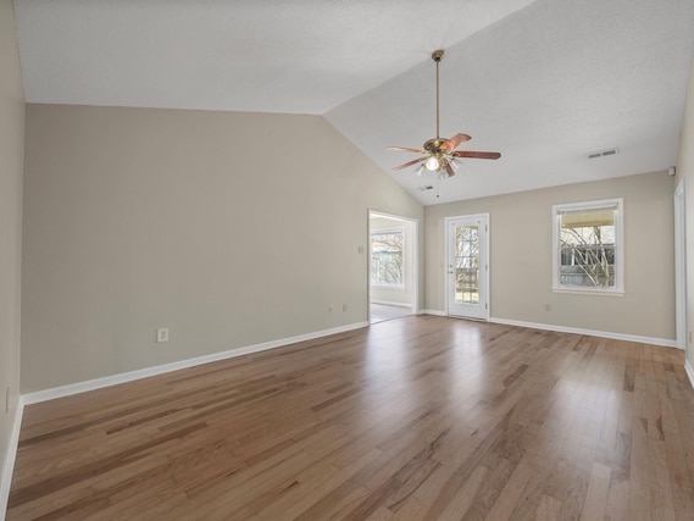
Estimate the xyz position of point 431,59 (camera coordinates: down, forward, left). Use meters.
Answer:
(-1.99, 3.06, -0.84)

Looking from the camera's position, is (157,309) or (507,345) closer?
(157,309)

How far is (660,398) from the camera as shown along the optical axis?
247cm

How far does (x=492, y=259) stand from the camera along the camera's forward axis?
576 centimetres

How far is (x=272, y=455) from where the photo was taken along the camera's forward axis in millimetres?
1885

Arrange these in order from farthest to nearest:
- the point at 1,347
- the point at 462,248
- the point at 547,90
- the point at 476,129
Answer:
the point at 462,248
the point at 476,129
the point at 547,90
the point at 1,347

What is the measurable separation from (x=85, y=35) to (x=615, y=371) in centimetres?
522

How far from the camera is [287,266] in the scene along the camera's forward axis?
431 cm

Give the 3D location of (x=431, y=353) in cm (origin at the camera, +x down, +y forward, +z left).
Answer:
(116, 387, -106)

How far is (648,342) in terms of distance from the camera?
13.6 ft

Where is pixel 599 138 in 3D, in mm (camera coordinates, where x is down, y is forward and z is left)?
(-1519, 3742, -3153)

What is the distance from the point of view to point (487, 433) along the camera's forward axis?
6.69ft

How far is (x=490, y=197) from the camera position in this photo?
578 centimetres

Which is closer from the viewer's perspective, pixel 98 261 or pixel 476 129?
pixel 98 261

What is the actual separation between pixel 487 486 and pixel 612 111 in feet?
13.0

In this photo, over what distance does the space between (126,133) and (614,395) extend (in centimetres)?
501

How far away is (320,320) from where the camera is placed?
4.71m

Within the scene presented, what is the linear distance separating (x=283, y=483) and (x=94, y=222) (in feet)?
9.13

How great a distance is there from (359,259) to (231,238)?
7.11 ft

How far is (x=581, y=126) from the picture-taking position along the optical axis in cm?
360

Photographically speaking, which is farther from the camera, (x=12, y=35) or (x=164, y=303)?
(x=164, y=303)

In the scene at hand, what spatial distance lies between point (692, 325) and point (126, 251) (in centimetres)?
549

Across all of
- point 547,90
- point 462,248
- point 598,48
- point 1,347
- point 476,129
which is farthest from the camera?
point 462,248
